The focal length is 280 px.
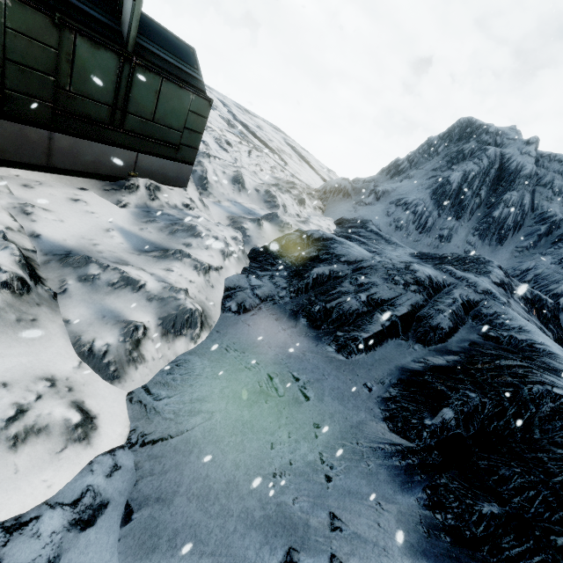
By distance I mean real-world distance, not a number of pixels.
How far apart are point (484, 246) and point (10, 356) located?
21738 millimetres

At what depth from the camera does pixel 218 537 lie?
277 centimetres

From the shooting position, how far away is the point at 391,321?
6074 mm

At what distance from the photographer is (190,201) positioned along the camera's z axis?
8.45 m

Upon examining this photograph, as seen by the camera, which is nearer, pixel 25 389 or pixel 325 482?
pixel 25 389

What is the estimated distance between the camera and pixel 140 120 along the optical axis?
6.57m

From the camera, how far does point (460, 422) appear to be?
4188 millimetres

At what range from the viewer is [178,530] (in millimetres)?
2758

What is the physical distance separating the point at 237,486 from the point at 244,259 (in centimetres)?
536

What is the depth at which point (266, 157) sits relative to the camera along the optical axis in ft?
74.2

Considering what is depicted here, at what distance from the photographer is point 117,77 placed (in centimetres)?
576

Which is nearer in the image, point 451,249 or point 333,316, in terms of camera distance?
point 333,316

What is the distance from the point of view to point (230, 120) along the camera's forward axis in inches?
1076

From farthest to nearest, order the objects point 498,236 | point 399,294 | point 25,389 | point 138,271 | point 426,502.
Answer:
point 498,236
point 399,294
point 138,271
point 426,502
point 25,389

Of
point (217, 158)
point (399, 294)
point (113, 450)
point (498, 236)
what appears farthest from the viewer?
point (498, 236)

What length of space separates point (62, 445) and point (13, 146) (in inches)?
213

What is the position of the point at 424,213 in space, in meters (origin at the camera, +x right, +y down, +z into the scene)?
(9.47, -4.52, 18.66)

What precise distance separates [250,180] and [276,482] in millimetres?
12578

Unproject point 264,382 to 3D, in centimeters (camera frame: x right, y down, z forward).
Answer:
(-27, 160, 447)

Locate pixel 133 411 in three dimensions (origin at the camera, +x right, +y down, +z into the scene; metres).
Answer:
(-1.86, 1.63, 3.54)

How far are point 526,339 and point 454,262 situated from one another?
237 inches

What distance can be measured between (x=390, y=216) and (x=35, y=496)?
20.4m

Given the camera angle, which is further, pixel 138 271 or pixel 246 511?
pixel 138 271
